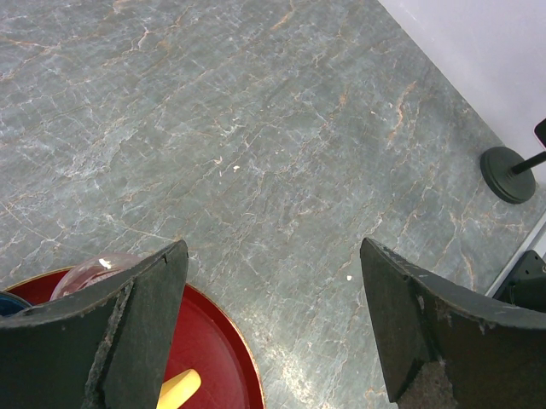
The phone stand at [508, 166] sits 59.6 centimeters from the camera.
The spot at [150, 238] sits 36.9 centimeters from the camera.
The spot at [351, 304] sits 41.6 centimeters from the camera.
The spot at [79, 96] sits 40.4 centimeters from the camera.
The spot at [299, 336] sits 38.2 centimeters from the camera.
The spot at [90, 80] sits 41.6 centimeters from the camera.
